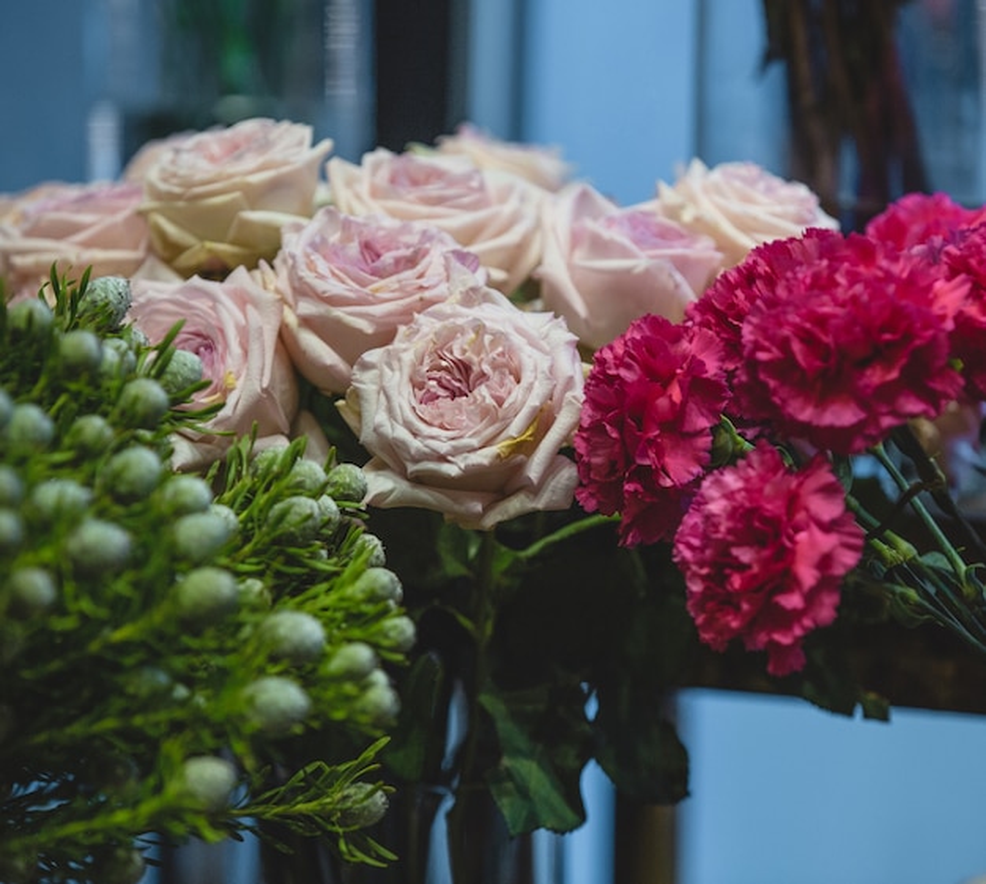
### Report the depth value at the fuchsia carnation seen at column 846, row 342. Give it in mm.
About 596 mm.

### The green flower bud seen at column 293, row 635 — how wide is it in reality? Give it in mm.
About 17 mm.

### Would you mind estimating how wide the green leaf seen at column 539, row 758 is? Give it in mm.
About 37 mm.

